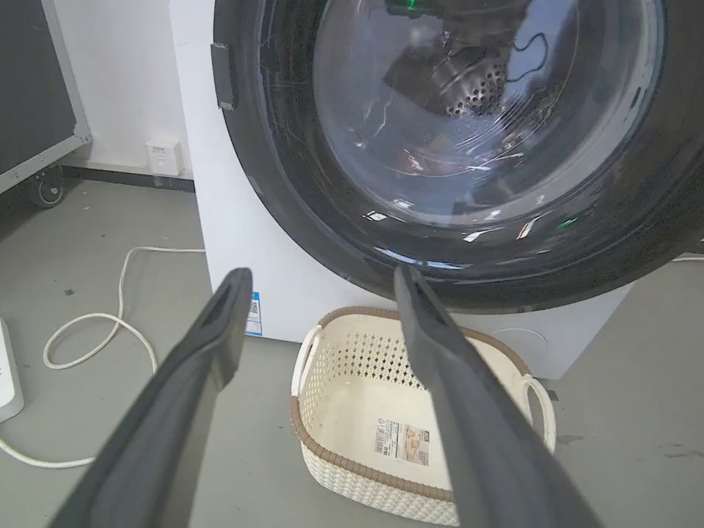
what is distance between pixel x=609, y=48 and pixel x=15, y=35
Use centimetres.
115.4cm
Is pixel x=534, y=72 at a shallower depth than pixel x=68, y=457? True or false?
true
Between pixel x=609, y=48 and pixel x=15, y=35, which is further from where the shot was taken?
pixel x=15, y=35
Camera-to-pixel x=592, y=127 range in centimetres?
38.3cm
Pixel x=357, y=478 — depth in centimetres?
39.6cm
